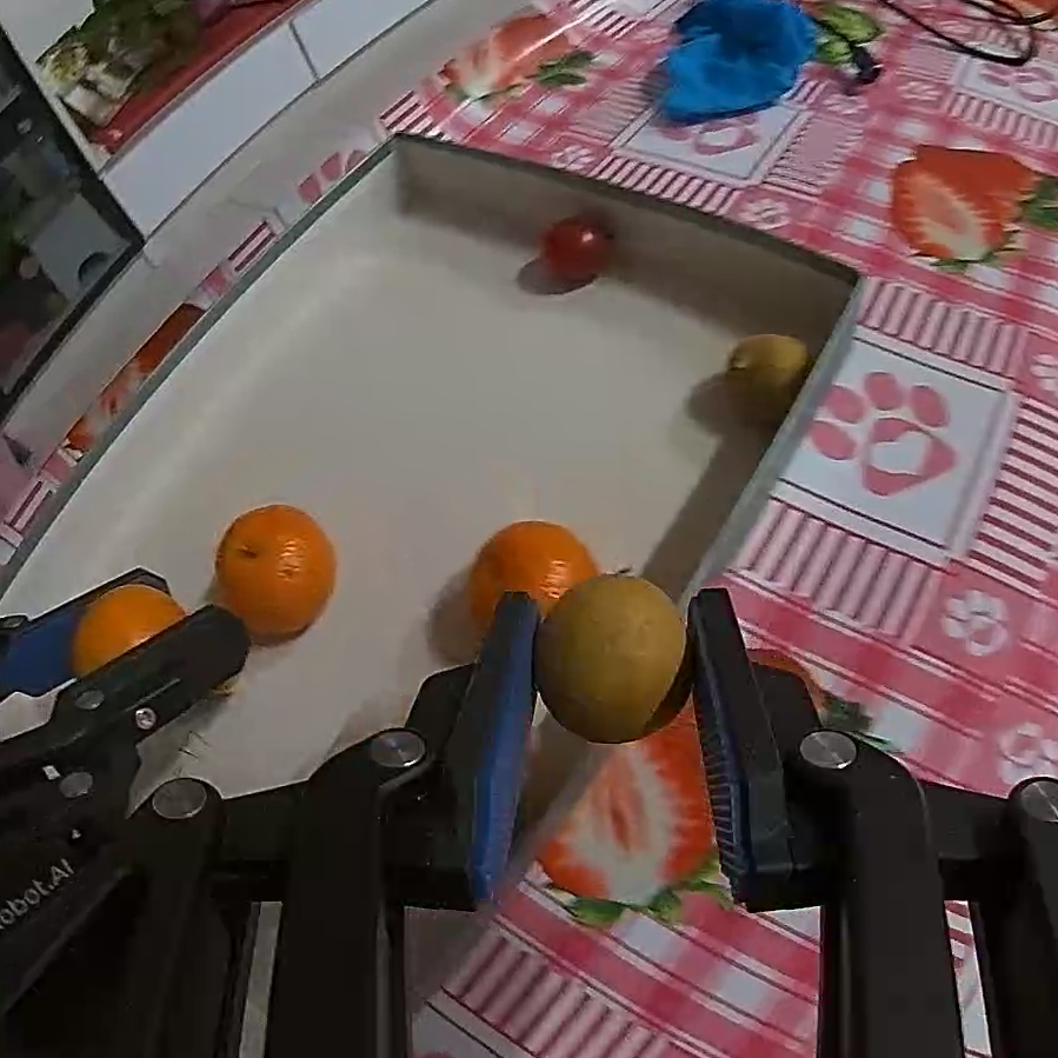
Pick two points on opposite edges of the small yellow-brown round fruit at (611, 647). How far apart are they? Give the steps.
True size ≈ 2.5 cm
Edges: (611, 574), (611, 743)
Size in the image = 743 − 574 = 169 px
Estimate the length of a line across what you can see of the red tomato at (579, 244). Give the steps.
True size ≈ 2.5 cm
Edges: (551, 273), (601, 223)
Size in the image = √((601 − 551)² + (273 − 223)²) = 71 px
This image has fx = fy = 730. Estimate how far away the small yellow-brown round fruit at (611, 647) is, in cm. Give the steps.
Distance from the camera = focal length × true size ÷ size in the image = 730 × 2.5 ÷ 169 = 10.8 cm
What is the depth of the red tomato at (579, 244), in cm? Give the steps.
Distance from the camera = focal length × true size ÷ size in the image = 730 × 2.5 ÷ 71 = 25.7 cm
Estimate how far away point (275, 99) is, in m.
1.408
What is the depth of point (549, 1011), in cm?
13.8
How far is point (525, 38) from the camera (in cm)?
35.4
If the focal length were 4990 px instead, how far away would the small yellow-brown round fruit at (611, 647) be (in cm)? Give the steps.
Distance from the camera = focal length × true size ÷ size in the image = 4990 × 2.5 ÷ 169 = 73.8 cm
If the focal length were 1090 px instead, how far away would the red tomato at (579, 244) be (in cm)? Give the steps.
Distance from the camera = focal length × true size ÷ size in the image = 1090 × 2.5 ÷ 71 = 38.4 cm
